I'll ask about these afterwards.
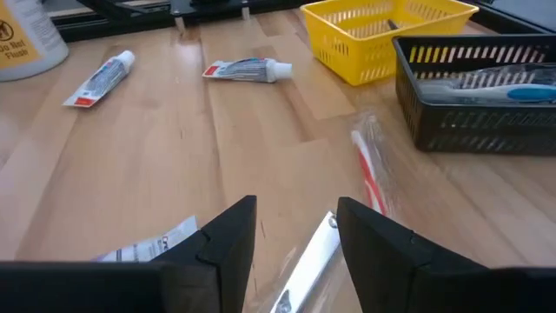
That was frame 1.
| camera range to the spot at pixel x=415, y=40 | 0.255 m |
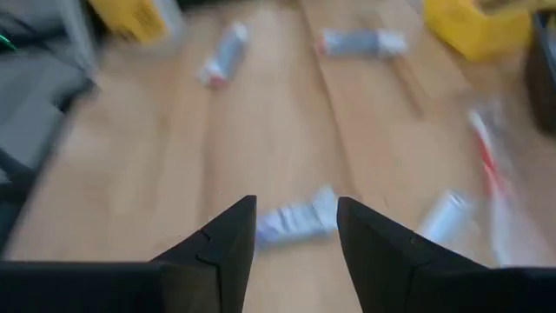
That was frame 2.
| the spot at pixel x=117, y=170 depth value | 0.302 m |
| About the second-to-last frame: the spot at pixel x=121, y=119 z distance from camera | 0.281 m |
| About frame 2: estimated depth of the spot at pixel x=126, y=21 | 0.382 m |
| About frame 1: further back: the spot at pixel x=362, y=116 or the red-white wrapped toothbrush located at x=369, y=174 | The spot at pixel x=362, y=116 |
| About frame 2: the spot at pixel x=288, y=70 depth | 0.340 m |
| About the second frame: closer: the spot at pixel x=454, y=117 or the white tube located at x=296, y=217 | The white tube located at x=296, y=217 |
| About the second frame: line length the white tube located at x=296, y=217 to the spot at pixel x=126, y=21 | 0.361 m |
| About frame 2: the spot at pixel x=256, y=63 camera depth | 0.360 m |
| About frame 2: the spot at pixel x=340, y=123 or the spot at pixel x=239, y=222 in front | The spot at pixel x=239, y=222 |
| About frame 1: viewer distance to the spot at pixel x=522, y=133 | 0.196 m |
